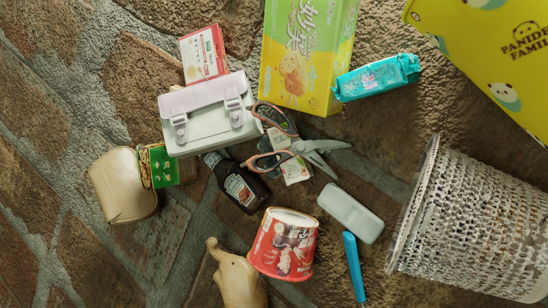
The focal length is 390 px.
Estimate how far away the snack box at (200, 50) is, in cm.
88.4
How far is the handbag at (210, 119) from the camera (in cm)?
82.5
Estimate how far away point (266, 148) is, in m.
0.813
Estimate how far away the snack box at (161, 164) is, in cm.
96.1
